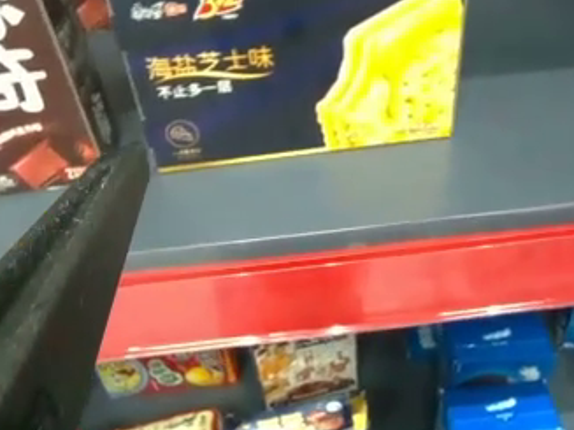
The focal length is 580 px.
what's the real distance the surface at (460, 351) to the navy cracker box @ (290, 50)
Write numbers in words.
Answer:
Thirty-seven centimetres
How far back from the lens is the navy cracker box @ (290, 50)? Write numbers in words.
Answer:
Twenty-six centimetres
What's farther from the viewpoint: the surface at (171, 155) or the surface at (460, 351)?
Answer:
The surface at (460, 351)
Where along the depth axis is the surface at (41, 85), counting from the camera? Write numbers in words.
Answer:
Twenty-five centimetres
